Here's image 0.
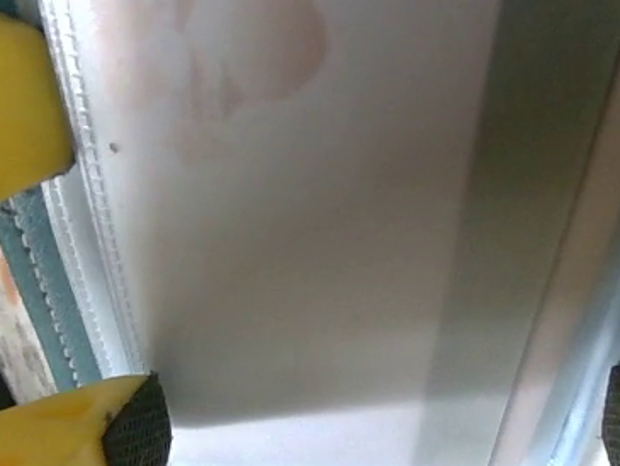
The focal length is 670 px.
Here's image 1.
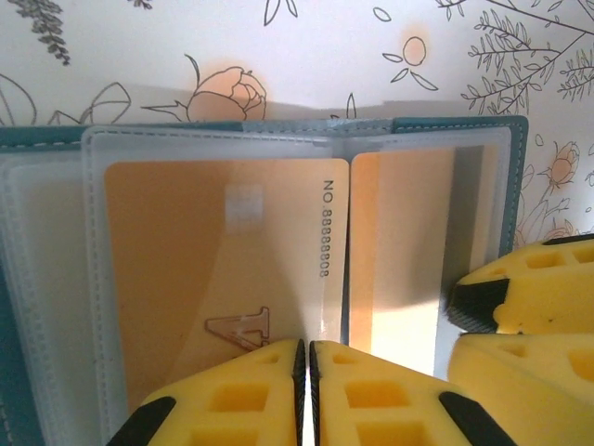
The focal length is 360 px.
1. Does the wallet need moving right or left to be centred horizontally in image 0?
Left
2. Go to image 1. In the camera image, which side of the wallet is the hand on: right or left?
Left
